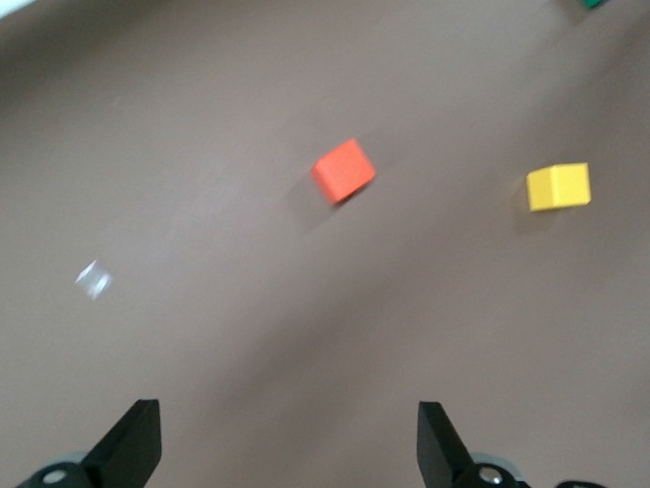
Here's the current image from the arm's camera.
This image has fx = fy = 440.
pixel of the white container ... no white container in this image
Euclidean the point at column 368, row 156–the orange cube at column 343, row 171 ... 6.5 centimeters
